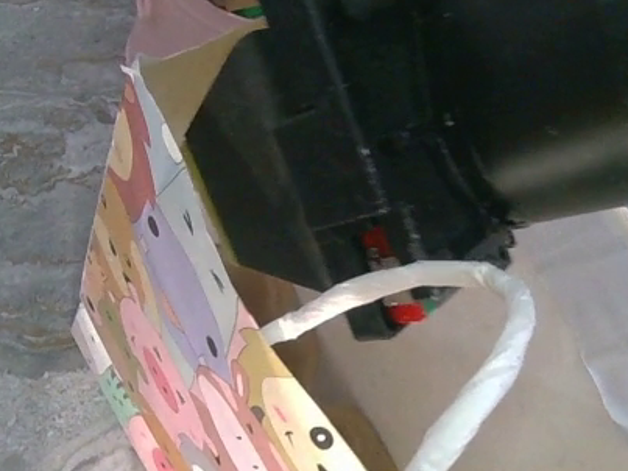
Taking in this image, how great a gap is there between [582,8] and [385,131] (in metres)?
0.035

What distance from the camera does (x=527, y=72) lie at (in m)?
0.099

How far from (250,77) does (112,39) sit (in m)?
0.395

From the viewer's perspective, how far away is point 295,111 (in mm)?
101

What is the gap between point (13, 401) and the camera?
34.3cm

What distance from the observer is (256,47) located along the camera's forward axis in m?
0.103

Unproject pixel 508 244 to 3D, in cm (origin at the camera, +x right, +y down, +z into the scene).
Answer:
(4.2, 0.2, 12.9)

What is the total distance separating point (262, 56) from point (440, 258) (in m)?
0.045

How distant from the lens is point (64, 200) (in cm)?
39.9

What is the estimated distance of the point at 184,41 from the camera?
39.2 cm

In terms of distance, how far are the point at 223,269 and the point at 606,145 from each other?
9.2cm

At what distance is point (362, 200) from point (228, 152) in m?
0.036

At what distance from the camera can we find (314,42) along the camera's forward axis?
0.094 m

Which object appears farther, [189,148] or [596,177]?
[189,148]

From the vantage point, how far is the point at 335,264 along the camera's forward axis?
11.6 centimetres

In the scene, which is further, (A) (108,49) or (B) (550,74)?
(A) (108,49)

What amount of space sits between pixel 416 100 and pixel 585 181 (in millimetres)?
32

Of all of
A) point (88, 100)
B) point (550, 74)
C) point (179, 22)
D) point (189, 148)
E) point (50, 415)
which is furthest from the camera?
point (88, 100)

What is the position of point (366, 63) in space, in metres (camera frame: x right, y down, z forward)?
(0.009, -0.027, 0.099)

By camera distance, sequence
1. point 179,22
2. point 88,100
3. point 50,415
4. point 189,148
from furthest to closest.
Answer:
point 88,100 → point 179,22 → point 50,415 → point 189,148

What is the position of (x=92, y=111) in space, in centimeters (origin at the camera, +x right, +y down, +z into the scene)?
(-14.8, -8.3, 43.1)

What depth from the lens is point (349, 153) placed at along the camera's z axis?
0.321 feet

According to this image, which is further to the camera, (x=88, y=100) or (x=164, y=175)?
(x=88, y=100)
